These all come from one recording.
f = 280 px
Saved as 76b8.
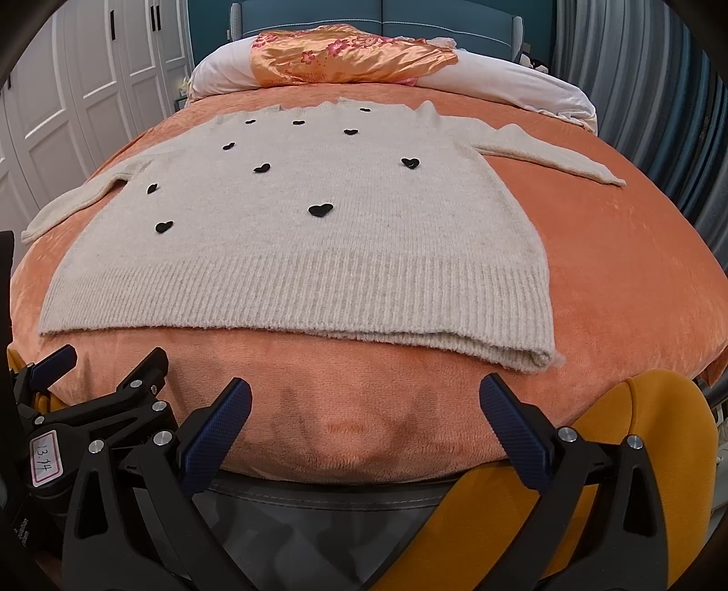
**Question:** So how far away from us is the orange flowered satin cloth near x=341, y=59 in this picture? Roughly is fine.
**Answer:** 71 cm

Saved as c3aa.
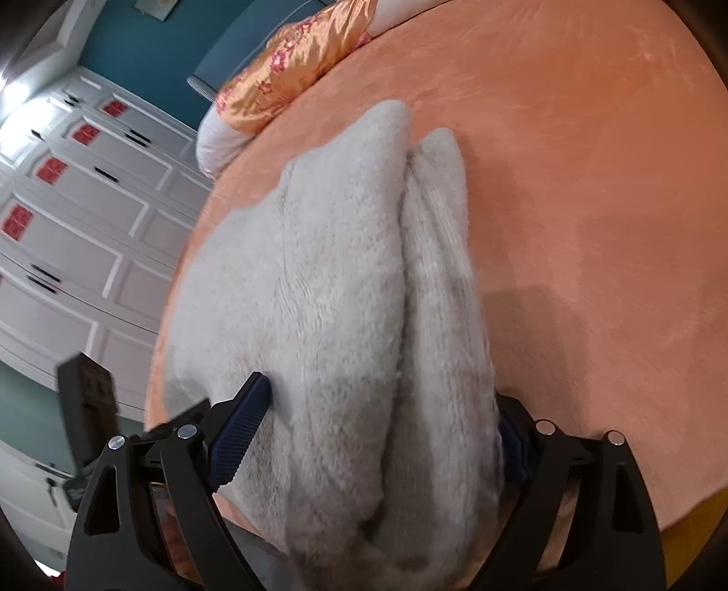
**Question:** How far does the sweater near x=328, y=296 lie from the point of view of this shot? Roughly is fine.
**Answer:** 11 cm

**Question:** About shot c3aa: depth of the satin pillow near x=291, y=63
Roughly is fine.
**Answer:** 65 cm

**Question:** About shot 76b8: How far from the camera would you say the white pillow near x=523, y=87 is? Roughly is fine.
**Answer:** 70 cm

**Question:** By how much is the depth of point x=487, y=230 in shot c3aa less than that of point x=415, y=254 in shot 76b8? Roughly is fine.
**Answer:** 4 cm

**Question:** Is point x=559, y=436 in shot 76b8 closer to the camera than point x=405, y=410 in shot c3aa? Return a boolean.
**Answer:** True

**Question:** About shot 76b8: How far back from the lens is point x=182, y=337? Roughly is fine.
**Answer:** 14 cm

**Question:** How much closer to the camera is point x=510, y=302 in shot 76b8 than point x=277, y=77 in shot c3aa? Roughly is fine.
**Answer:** 55 cm

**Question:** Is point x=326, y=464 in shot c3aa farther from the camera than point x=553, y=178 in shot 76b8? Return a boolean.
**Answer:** False

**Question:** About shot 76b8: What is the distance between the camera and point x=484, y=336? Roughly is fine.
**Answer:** 13 cm

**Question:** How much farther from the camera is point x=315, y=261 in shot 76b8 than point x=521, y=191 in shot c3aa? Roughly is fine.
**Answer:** 4 cm

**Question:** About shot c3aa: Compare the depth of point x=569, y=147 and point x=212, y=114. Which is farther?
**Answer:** Point x=212, y=114

